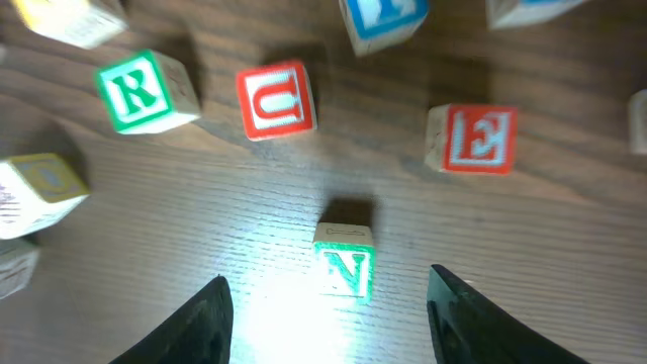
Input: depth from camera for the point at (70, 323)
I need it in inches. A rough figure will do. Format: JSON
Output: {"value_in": 8}
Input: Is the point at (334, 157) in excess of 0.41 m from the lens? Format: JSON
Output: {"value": false}
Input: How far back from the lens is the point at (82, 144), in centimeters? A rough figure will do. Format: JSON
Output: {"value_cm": 18}
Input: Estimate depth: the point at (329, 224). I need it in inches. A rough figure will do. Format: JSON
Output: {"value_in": 7}
